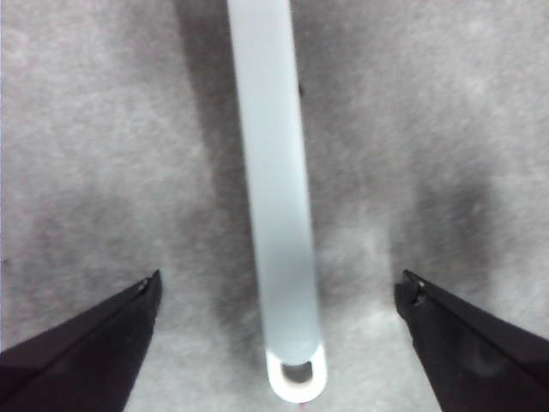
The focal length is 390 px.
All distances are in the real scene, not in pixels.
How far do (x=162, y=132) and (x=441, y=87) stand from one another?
10.3 cm

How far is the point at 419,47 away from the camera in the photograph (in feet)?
0.476

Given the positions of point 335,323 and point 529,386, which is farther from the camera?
point 335,323

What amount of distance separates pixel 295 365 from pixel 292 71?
0.095m

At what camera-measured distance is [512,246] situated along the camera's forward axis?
0.466ft

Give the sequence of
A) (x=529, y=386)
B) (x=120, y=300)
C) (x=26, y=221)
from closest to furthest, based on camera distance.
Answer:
(x=529, y=386) < (x=120, y=300) < (x=26, y=221)

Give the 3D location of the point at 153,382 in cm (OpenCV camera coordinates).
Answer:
(-4.3, 6.0, 13.3)

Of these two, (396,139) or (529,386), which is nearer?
(529,386)

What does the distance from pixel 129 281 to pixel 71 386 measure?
0.171 ft

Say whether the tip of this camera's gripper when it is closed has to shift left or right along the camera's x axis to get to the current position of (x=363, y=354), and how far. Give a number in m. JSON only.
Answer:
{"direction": "right", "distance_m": 0.029}

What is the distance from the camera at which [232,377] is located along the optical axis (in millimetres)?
134

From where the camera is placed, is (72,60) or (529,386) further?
(72,60)

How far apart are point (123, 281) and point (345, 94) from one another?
0.103m

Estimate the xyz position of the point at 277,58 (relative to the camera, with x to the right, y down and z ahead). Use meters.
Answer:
(-0.001, -0.045, 0.118)

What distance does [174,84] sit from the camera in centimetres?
13.9

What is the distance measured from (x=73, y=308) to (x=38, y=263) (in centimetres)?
1.9

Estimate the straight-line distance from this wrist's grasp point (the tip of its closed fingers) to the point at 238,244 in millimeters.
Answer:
20

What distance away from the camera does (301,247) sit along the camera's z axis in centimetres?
12.3

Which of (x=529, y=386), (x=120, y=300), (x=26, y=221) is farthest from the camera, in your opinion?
(x=26, y=221)

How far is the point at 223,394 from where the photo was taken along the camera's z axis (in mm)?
134

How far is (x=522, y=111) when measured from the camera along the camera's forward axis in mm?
145

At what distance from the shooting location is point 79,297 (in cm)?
13.3

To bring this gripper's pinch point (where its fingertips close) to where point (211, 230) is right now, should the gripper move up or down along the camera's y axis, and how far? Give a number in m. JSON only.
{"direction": "up", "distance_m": 0.018}

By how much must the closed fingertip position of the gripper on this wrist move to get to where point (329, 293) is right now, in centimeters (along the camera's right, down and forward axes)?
(1.7, 0.4, 0.5)

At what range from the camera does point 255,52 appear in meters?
0.117

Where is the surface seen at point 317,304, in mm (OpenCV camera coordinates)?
(13, 34, 137)
